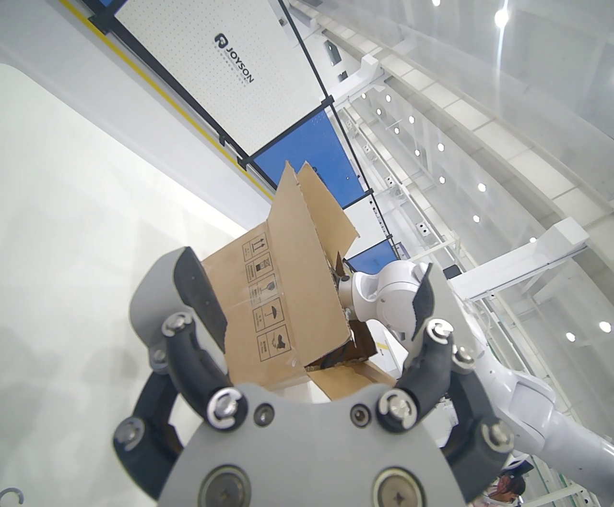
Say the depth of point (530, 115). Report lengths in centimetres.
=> 389.6 centimetres
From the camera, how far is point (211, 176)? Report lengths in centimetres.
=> 187.1 centimetres
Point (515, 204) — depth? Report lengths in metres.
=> 4.704 metres
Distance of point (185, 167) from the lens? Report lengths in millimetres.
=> 1613 millimetres
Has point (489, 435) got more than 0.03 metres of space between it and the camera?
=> yes
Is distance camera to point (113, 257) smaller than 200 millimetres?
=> no
